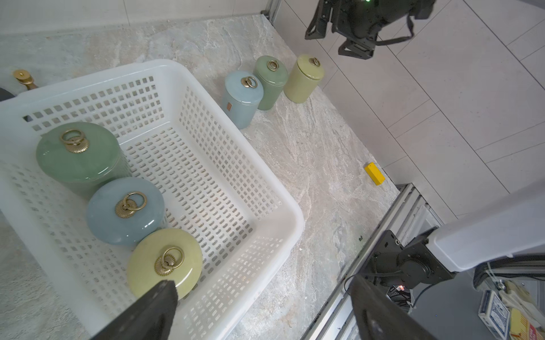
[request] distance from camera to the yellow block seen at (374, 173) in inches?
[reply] Maybe 21.2 in.
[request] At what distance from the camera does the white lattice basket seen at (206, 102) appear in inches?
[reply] Roughly 12.8 in.
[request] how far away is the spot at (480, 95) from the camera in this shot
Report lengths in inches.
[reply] It's roughly 16.2 in from the lens.
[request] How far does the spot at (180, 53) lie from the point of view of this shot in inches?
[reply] Estimated at 17.7 in.
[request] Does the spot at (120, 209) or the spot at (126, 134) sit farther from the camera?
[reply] The spot at (126, 134), it's more distant.
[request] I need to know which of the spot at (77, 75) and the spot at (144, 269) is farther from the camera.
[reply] Farther: the spot at (77, 75)
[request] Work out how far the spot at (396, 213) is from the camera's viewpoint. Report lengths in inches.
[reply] The camera is 20.6 in from the spot at (396, 213).
